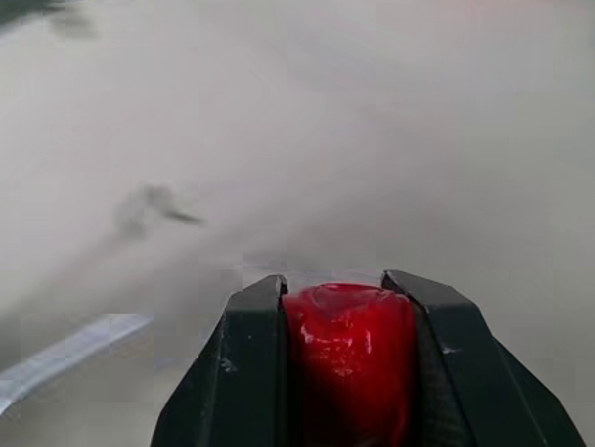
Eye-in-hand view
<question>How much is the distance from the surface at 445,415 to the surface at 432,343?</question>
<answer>approx. 1.0 centimetres</answer>
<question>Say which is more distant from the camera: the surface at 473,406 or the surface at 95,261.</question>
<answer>the surface at 95,261</answer>
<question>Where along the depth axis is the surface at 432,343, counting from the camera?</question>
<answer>approx. 6.9 centimetres</answer>
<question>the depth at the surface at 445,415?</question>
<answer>approx. 6.2 centimetres</answer>
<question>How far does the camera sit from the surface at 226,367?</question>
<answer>approx. 6.3 centimetres</answer>
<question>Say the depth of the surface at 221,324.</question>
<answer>approx. 7.1 centimetres</answer>
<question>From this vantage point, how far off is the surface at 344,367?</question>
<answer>approx. 7.1 centimetres</answer>
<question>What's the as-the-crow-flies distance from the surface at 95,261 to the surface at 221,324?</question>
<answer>approx. 30.1 centimetres</answer>
